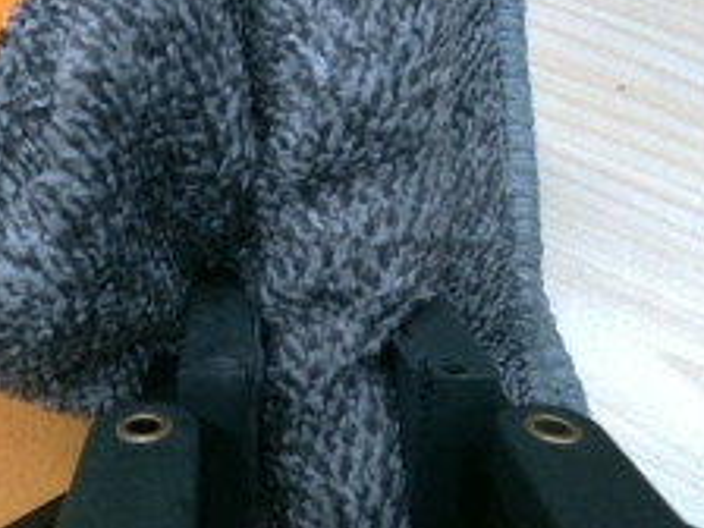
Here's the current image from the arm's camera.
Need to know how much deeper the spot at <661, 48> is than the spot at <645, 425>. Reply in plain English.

The spot at <661, 48> is more remote from the camera than the spot at <645, 425> by 6.7 centimeters.

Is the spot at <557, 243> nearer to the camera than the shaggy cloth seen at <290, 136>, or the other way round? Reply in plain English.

Out of the shaggy cloth seen at <290, 136> and the spot at <557, 243>, closest to the camera is the shaggy cloth seen at <290, 136>.

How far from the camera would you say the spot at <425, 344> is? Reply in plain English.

The z-distance from the camera to the spot at <425, 344> is 8.2 centimeters.

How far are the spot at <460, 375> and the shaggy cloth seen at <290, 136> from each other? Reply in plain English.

The actual distance between the spot at <460, 375> and the shaggy cloth seen at <290, 136> is close to 3.4 centimeters.

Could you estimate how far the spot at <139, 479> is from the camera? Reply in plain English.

The z-distance from the camera to the spot at <139, 479> is 6.0 centimeters.

